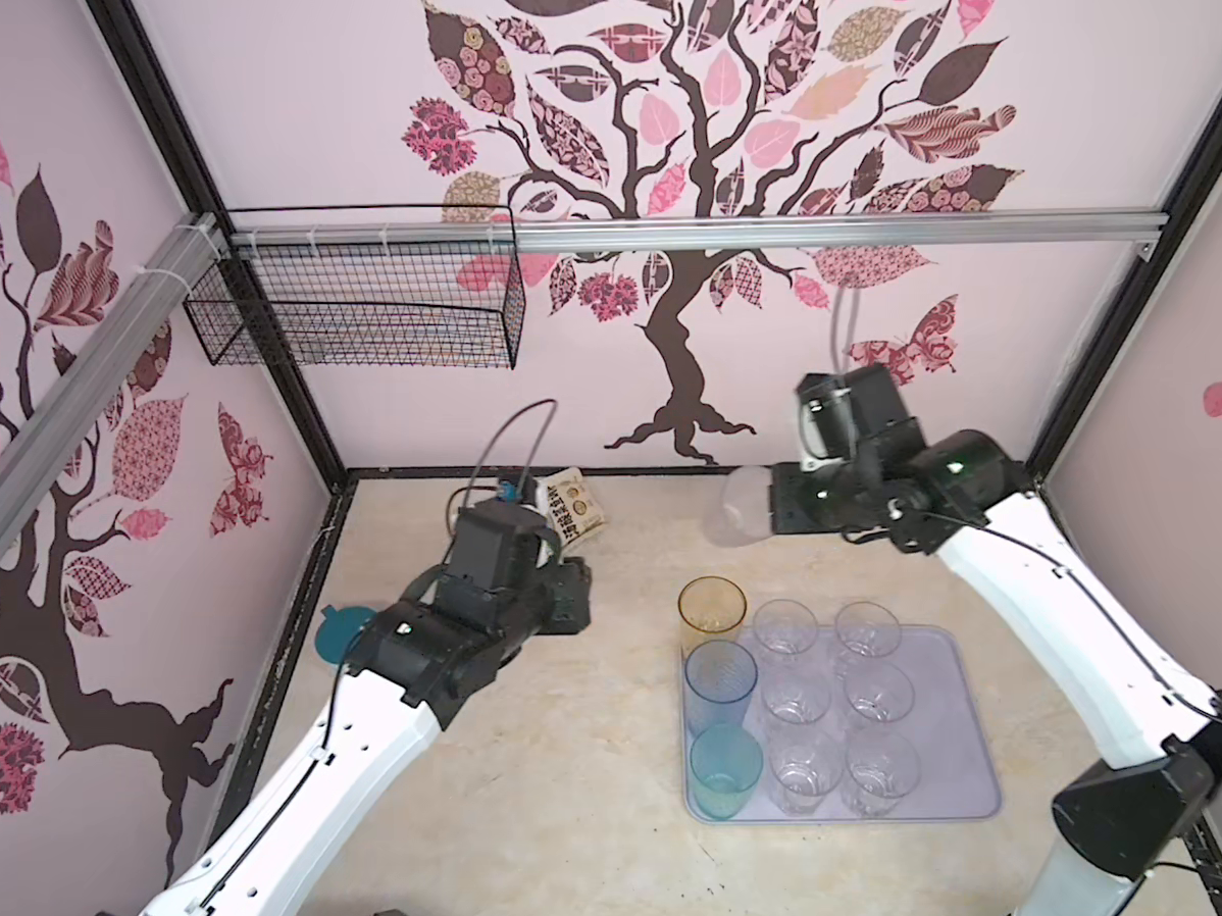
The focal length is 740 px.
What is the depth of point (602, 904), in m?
0.819
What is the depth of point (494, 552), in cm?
53.0
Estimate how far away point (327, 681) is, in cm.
98.5
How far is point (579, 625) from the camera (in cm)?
66.3
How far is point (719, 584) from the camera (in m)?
0.916
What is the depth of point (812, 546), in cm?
113.3
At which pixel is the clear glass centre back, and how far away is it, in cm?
(882, 774), 89.3 cm
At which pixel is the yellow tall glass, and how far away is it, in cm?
(711, 607), 90.8 cm
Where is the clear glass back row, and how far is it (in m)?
(880, 692), 0.965 m
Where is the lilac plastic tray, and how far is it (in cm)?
(830, 722), 94.9 cm
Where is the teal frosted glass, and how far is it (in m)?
(723, 762), 0.888 m
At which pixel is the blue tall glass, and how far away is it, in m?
(715, 668), 0.904 m
